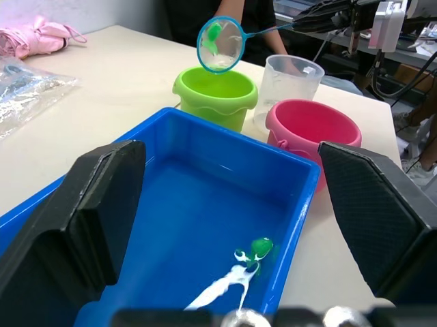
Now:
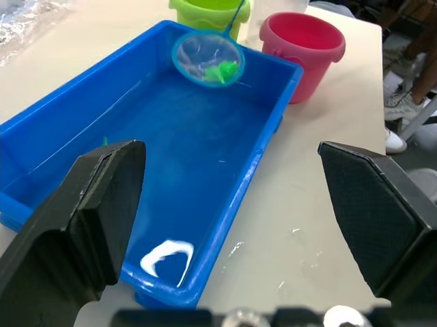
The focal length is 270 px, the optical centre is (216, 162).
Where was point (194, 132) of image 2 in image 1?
[190, 238]
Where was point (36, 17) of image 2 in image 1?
[37, 95]
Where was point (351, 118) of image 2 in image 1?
hidden
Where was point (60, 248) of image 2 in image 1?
on the gripper
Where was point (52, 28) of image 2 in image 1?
[53, 105]
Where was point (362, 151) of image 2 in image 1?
on the gripper
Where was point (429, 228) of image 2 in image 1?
on the gripper
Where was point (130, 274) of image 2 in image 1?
out of view
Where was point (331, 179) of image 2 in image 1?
on the gripper
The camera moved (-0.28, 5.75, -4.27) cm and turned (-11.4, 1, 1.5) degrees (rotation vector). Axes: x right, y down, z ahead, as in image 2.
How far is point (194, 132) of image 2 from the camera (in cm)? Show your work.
Same point in image 1: (190, 238)
Lens distortion: small
With the camera's turn undone = (190, 238) rotated by (11.4, -1, -1.5) degrees = (187, 183)
Disparity in y = 183 - 132 = 51 px
Pixels from centre = 183 - 162 = 21 px
Depth = (focal length × move down - pixels from centre × move ahead) / disparity = (270 × 5.75 - 21 × (-4.27)) / 51 = (1552.5 - (-89.67)) / 51 = 1642.17 / 51 = 32.2 cm
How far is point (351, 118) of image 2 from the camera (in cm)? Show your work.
Same point in image 1: hidden, so can't triangulate
Depth by eye ≈ 39.3 cm
